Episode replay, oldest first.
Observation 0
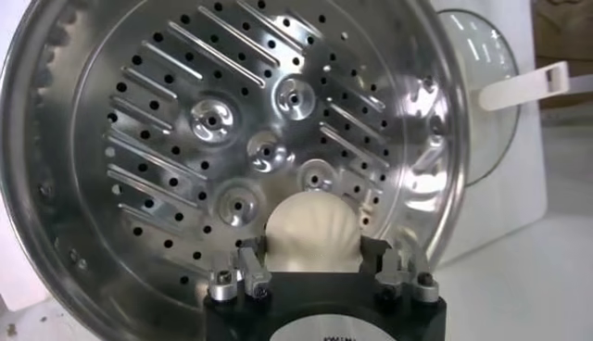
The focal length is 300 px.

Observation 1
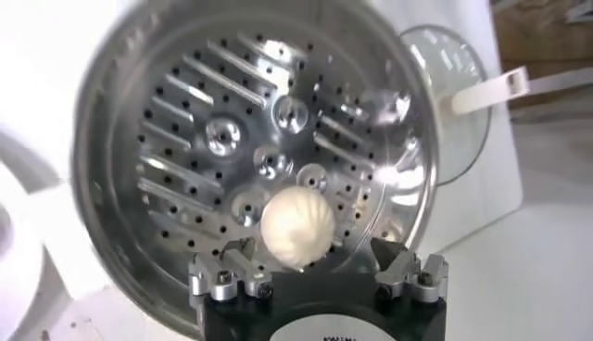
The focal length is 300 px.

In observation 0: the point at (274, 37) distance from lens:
25.3 centimeters
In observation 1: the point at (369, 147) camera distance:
34.6 centimeters
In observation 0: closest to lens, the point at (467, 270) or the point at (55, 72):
The point at (55, 72)
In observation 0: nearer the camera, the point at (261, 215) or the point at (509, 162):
The point at (261, 215)
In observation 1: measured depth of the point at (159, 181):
27.7 centimeters
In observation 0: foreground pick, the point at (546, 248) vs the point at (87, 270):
The point at (87, 270)
